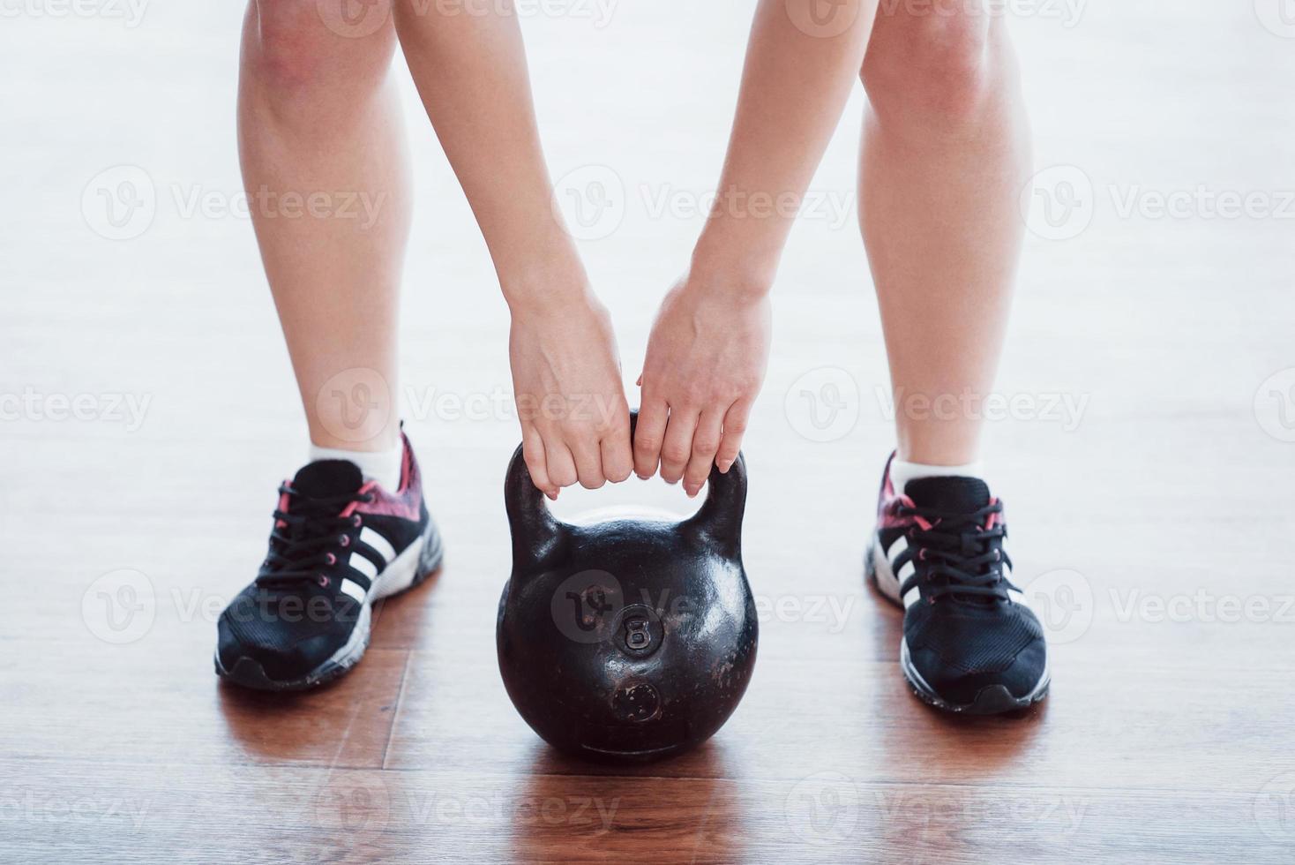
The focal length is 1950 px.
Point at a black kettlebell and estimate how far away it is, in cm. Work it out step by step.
Position in the image: (625, 623)
Opposite edges: (579, 755), (711, 468)
Apparent size = √((711 - 579)² + (755 - 468)²) = 316 px
Real size ≈ 19.8 cm
Distance = focal length × real size / apparent size = 1950 × 19.8 / 316 = 122.2 cm
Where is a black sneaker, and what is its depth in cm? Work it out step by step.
Position in the image: (957, 597)
Opposite edges: (893, 455), (1001, 711)
Apparent size = √((1001 - 893)² + (711 - 455)²) = 278 px
Real size ≈ 19.4 cm
Distance = focal length × real size / apparent size = 1950 × 19.4 / 278 = 136.1 cm
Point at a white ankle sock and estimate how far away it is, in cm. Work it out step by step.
Position in the image: (368, 462)
Opposite edges: (311, 449), (399, 470)
Apparent size = √((399 - 311)² + (470 - 449)²) = 90 px
Real size ≈ 6.7 cm
Distance = focal length × real size / apparent size = 1950 × 6.7 / 90 = 145.2 cm
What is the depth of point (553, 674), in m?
1.219
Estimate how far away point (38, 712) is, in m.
1.328
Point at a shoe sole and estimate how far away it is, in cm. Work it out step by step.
Position in the image: (357, 641)
Opposite edges: (251, 688), (443, 548)
Apparent size = √((443 - 251)² + (688 - 548)²) = 238 px
Real size ≈ 17.4 cm
Distance = focal length × real size / apparent size = 1950 × 17.4 / 238 = 142.6 cm
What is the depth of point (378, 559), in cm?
141.7
